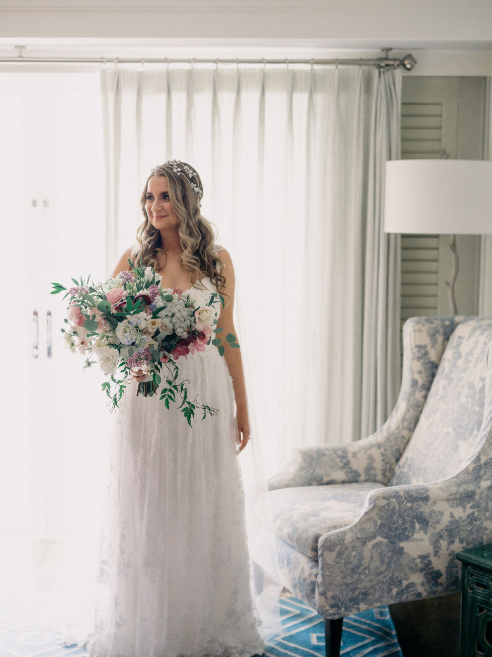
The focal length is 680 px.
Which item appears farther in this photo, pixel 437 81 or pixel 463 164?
pixel 437 81

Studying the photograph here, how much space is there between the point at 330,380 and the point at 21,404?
172cm

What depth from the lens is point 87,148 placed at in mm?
3662

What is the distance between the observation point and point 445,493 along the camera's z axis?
94.3 inches

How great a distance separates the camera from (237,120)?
3426 millimetres

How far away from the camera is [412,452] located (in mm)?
2957

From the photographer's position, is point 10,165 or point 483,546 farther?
point 10,165

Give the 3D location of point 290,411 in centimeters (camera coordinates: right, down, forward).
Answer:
(23, 43, 352)

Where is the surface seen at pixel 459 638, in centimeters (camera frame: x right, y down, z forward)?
(81, 118, 257)

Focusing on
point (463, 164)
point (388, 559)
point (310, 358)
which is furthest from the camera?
point (310, 358)

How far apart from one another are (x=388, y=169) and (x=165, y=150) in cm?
111

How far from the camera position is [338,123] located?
3434mm

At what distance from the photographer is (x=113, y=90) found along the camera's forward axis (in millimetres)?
3399

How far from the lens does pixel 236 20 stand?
3.22 meters

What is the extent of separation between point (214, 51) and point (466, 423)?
7.07 ft

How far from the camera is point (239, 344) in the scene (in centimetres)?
250

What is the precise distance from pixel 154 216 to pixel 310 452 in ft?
4.08

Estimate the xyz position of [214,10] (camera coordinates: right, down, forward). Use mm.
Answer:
(-146, -1478, 3211)

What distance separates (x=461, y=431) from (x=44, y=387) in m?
2.22

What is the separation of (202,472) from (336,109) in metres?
1.99

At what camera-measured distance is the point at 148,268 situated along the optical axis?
2243mm

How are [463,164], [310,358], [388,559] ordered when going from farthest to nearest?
[310,358] > [463,164] > [388,559]

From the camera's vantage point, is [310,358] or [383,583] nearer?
[383,583]
